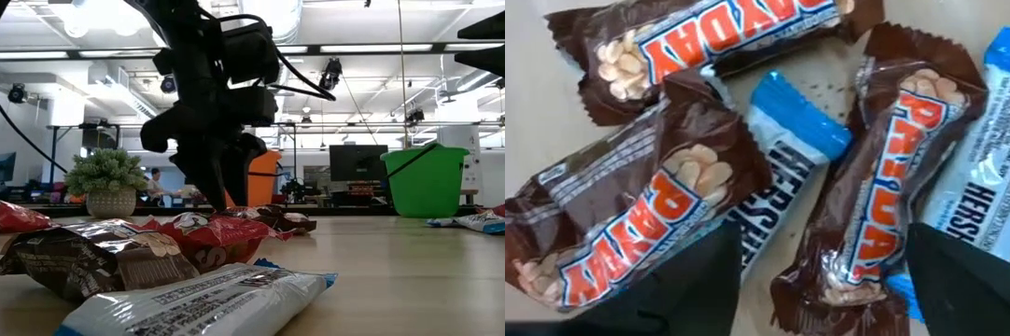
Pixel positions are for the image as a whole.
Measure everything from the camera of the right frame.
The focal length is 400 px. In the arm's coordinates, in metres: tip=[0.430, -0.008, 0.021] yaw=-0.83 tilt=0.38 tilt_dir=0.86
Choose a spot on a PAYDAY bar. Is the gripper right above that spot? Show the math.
PAYDAY bar: at (887, 201)
Where the gripper would land: (826, 238)
Gap right in the image ≈ 0.016 m
Gap up in the image ≈ 0.010 m
Image right, in the arm's axes = (cos(yaw), sin(yaw)) = (cos(-0.83), sin(-0.83)) = (0.675, -0.738)
Image up, in the arm's axes = (-sin(yaw), cos(yaw)) = (0.738, 0.675)
Move = gap right × image right + gap up × image up = 0.016 × (0.675, -0.738) + 0.010 × (0.738, 0.675) = (0.018, -0.005) m
Goal = tip + move = (0.430, -0.008) + (0.018, -0.005) = (0.448, -0.013) m
Length of the move = √(0.018² + (-0.005)²) = 0.019 m
Lined up (within 0.02 m)? 0.019 < 0.02, so yes
